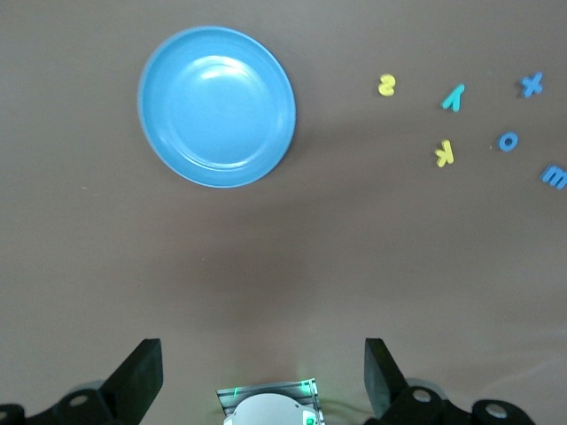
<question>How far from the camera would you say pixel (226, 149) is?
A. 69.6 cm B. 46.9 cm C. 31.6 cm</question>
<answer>B</answer>
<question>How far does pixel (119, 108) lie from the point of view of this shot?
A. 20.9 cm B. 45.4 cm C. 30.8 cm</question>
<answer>B</answer>
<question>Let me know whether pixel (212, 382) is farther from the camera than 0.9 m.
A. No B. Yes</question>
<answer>A</answer>
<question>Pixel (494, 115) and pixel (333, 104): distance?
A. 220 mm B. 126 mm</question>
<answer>A</answer>
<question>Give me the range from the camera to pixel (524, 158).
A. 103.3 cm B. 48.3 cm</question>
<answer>B</answer>
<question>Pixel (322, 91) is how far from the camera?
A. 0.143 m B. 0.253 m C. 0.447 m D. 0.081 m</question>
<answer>C</answer>
